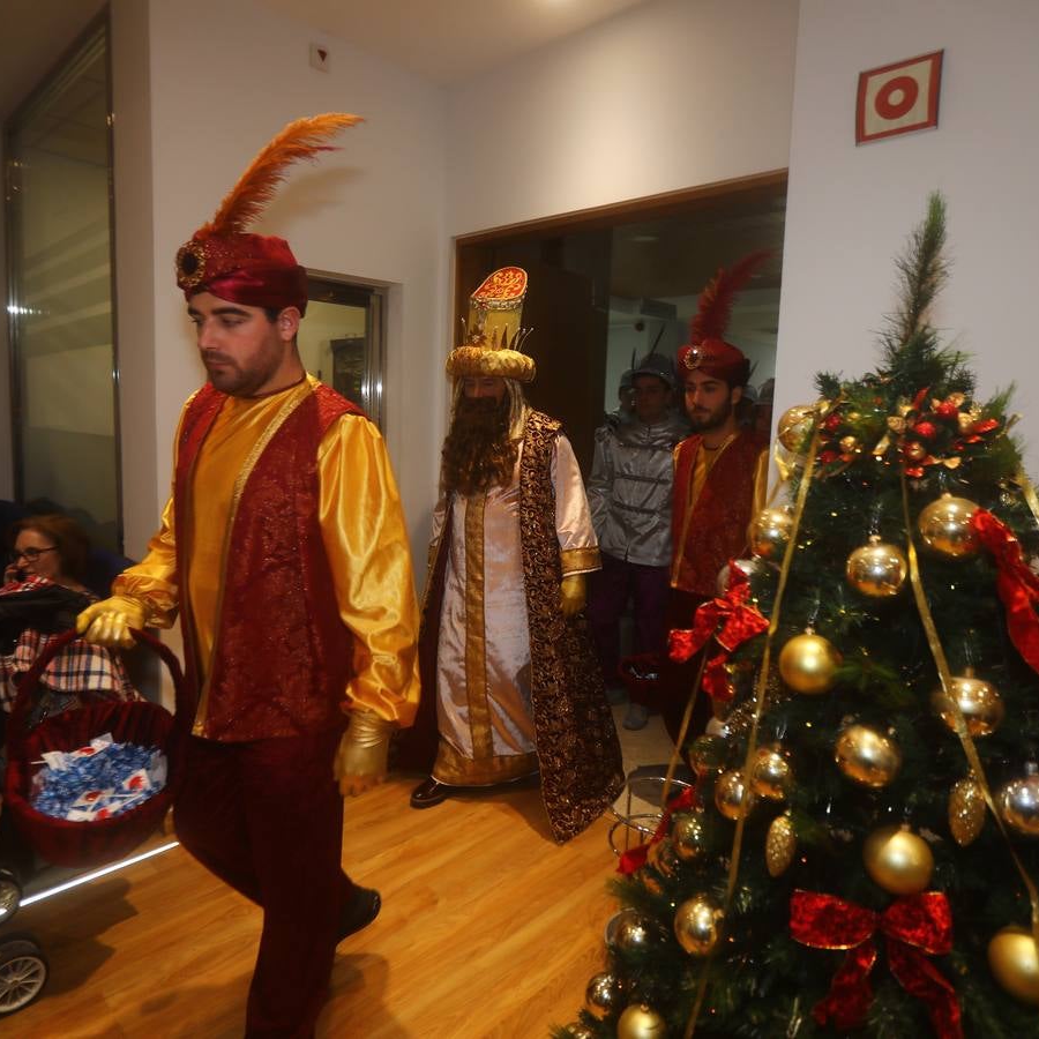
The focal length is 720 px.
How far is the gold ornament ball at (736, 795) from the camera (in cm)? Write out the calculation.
Endpoints: (733, 770), (733, 820)
Actual span ≈ 7.9 cm
Apparent span = 820 − 770 = 50 px
Depth = focal length × actual span ÷ apparent span = 720 × 7.9 ÷ 50 = 113.8 cm
